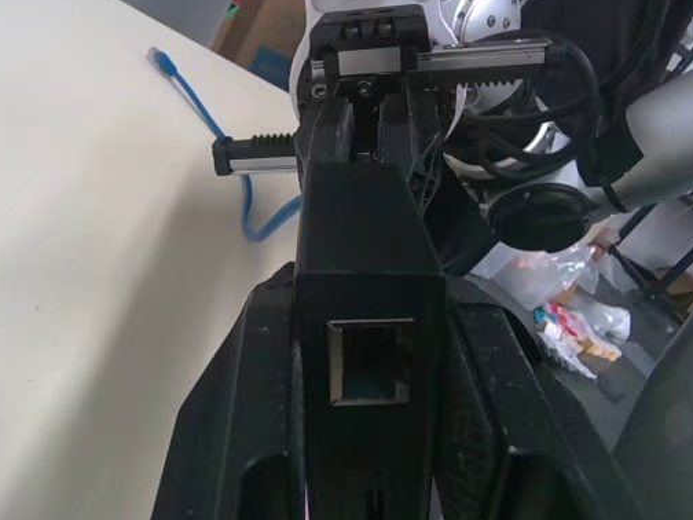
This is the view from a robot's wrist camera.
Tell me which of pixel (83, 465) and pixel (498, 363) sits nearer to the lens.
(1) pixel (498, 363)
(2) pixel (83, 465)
(1)
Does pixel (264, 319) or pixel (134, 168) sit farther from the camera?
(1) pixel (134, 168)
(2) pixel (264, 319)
(1)
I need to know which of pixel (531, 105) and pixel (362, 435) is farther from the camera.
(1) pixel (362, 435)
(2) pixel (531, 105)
(2)
